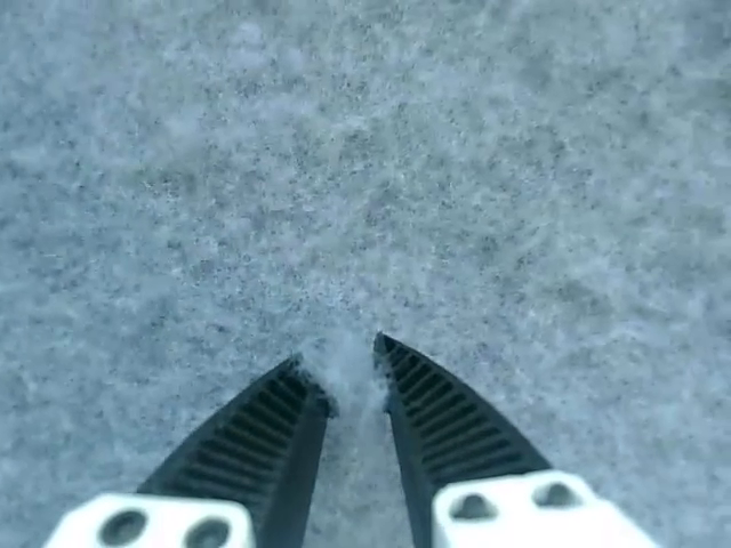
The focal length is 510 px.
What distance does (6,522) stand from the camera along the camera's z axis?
0.431 feet

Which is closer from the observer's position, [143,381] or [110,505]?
[110,505]

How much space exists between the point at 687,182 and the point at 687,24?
4.2 centimetres

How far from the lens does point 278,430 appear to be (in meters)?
0.102

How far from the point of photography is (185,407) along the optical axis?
13.2cm

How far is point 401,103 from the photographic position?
0.445 feet

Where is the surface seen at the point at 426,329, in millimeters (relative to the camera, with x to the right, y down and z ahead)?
(16, 15, 131)

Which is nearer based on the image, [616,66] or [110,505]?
[110,505]

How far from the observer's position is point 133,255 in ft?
0.446

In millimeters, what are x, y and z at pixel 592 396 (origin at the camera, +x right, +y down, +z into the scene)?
(56, 31, 128)

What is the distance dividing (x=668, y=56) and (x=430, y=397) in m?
0.107

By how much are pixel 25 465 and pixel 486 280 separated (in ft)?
0.418

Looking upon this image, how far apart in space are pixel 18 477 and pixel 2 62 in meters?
0.112

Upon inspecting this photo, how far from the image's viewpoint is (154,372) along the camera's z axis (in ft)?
0.436

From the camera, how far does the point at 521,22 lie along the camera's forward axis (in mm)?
136

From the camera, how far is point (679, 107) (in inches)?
5.19

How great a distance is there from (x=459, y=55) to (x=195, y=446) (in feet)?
0.369

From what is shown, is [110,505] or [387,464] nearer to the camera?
[110,505]

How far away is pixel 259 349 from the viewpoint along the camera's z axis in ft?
0.433

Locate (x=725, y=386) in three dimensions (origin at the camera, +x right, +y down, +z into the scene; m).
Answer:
(0.089, 0.029, 0.127)

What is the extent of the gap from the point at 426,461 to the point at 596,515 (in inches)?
1.10
